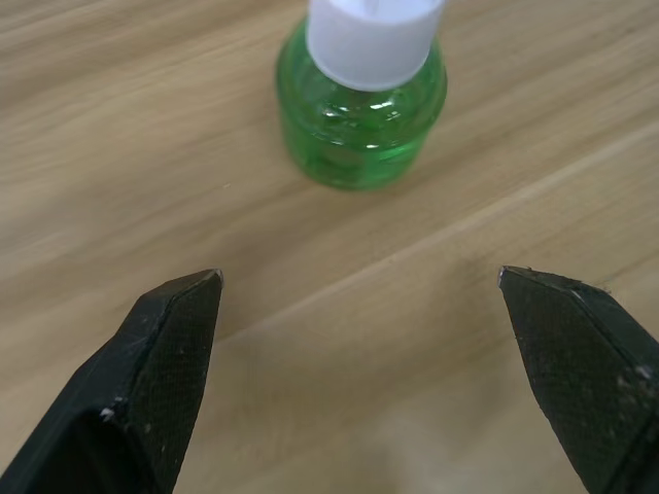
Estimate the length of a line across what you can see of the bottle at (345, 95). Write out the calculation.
Real size ≈ 4.2 cm
Edge pixels: (278, 95), (445, 95)
Size in the image = 445 − 278 = 167 px
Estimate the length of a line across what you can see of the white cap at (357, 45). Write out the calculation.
Real size ≈ 2.6 cm
Edge pixels: (308, 45), (430, 45)
Size in the image = 430 − 308 = 122 px
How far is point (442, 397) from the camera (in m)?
0.10
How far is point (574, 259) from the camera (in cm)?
11.9
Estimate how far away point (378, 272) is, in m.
0.12
